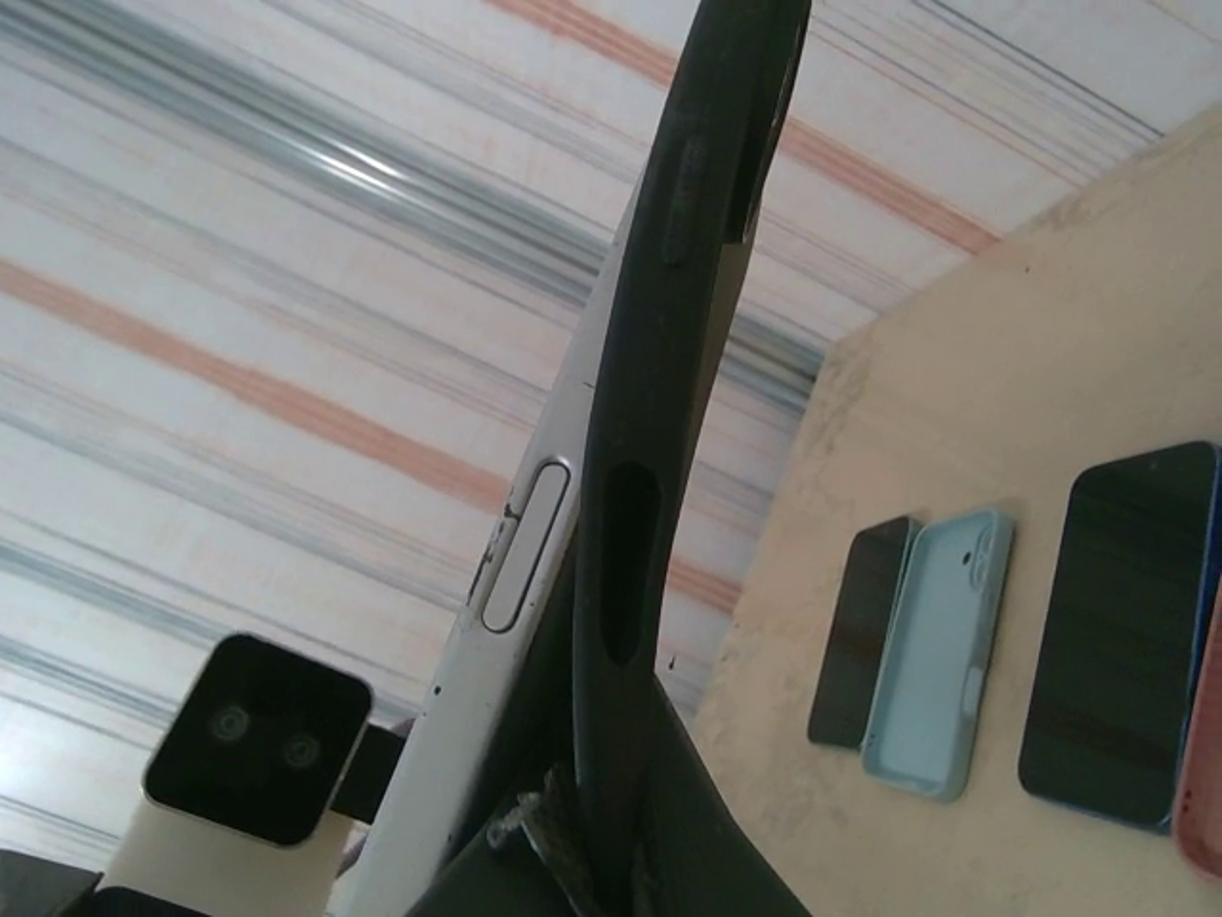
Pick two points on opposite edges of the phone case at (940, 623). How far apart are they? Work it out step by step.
Actual size: about 15.1 cm
Opposite edges: (910, 789), (961, 516)
Size in pixels = sqrt((961 - 910)^2 + (789 - 516)^2) = 278 px
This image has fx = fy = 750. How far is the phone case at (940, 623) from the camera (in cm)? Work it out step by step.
Depth = focal length * actual size / size in pixels = 750 * 15.1 / 278 = 40.7 cm
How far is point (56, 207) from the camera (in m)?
0.72
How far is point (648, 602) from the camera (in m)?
0.07
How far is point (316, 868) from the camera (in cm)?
17.7
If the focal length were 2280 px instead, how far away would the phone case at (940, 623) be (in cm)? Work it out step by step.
Depth = focal length * actual size / size in pixels = 2280 * 15.1 / 278 = 123.8 cm
